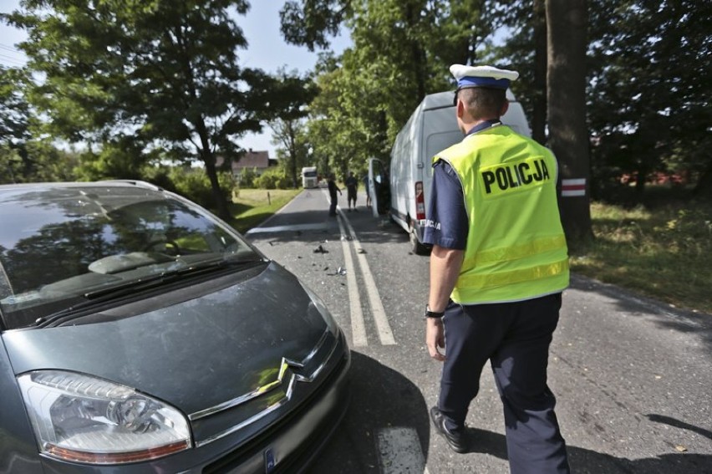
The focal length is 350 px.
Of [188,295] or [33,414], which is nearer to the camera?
[33,414]

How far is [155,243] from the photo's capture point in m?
2.71

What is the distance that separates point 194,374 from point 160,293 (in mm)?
722

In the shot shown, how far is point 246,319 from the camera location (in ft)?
6.33

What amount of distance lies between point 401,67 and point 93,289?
1709 centimetres

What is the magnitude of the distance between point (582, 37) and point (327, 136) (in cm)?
4395

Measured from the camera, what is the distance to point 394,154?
10.2m

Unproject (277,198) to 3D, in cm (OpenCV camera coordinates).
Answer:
(-672, -330, 3019)

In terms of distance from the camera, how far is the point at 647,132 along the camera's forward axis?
37.8 feet

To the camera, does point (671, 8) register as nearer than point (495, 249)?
No

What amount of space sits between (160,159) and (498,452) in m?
16.1

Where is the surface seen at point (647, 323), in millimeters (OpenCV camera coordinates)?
(3008, 898, 3627)

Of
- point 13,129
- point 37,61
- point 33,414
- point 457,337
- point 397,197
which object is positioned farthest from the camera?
point 13,129

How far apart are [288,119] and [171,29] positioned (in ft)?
17.6

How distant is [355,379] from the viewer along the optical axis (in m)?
2.86

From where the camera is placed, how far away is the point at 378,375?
292 centimetres

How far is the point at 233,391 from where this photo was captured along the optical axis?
1.53m

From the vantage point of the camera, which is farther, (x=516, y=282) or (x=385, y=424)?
(x=385, y=424)

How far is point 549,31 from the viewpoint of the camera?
21.4 ft

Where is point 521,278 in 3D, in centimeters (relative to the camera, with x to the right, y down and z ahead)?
(78, 20, 165)

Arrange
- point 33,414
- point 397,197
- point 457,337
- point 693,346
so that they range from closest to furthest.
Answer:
point 33,414, point 457,337, point 693,346, point 397,197

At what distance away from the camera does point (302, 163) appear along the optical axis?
64.9 m

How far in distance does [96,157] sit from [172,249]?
18.3 m
